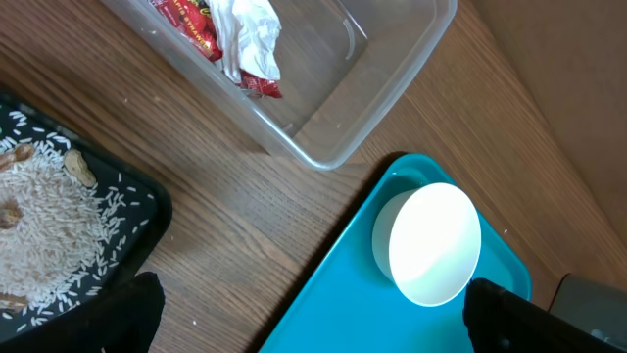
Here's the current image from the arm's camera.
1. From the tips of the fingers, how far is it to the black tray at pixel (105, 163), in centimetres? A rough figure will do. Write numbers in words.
twenty centimetres
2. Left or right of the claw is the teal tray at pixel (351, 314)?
right
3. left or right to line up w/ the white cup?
right
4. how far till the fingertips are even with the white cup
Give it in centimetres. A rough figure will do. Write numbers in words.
twenty-one centimetres
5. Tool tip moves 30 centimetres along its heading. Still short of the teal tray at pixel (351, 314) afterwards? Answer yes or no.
no
